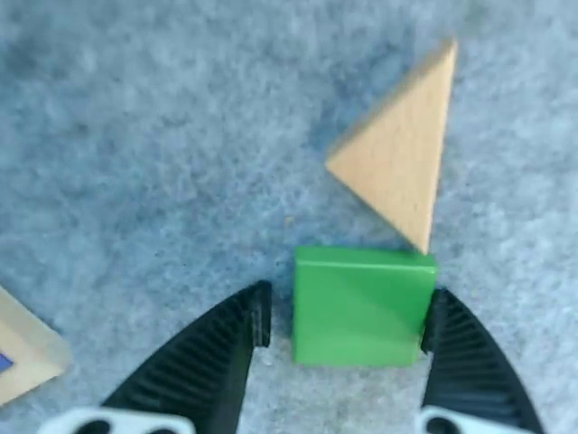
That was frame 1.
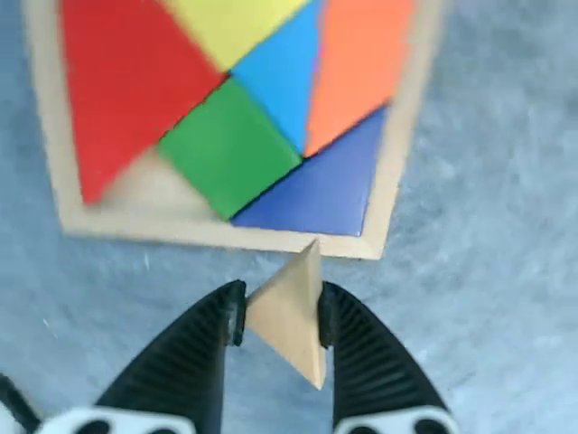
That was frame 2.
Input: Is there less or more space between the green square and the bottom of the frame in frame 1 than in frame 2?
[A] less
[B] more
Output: [A]
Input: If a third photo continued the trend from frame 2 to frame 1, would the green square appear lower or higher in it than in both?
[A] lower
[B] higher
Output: [A]
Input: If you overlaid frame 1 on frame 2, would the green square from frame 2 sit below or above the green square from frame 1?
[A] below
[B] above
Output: [B]
